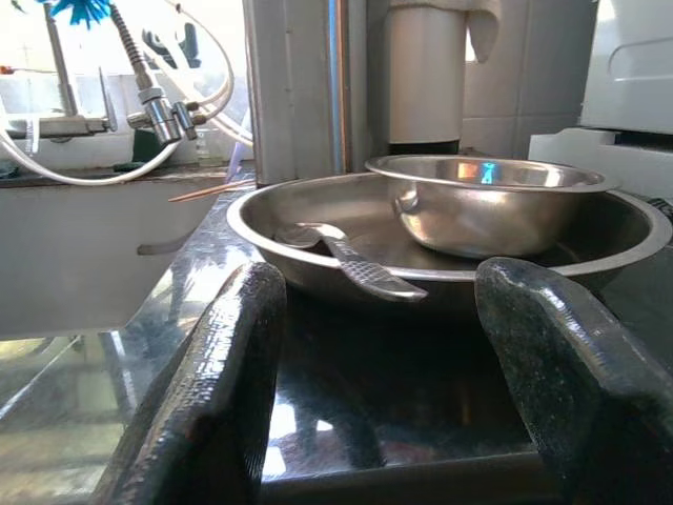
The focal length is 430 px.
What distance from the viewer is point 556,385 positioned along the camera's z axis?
0.07m

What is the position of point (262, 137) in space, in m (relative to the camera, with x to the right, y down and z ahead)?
(-0.063, -0.092, 0.364)

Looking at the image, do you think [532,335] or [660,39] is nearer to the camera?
[532,335]

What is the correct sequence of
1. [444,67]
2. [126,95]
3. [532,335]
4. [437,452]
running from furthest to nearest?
[126,95], [444,67], [437,452], [532,335]

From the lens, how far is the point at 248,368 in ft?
0.22

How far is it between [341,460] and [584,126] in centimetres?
50.4

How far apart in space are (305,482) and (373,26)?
0.34 meters

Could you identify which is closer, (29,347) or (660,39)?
(29,347)

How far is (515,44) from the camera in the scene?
0.60 m

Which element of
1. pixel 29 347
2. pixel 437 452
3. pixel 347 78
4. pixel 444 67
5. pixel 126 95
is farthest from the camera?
pixel 126 95

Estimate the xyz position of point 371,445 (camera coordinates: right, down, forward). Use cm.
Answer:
(0.9, 5.3, 10.9)

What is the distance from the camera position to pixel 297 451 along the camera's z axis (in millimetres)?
108

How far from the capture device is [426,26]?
1.453 feet

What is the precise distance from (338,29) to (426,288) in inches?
10.37

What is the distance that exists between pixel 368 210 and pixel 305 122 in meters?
0.11

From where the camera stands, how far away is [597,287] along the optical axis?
136 millimetres

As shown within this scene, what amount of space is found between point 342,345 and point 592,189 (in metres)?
0.12

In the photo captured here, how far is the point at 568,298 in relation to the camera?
71 millimetres

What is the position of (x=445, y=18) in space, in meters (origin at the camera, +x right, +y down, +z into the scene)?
(0.117, -0.239, 0.444)

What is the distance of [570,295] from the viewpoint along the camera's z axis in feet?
0.24

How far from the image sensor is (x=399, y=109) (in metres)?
0.46

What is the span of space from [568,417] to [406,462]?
5.1 cm

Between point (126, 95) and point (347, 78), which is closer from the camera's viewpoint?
point (347, 78)
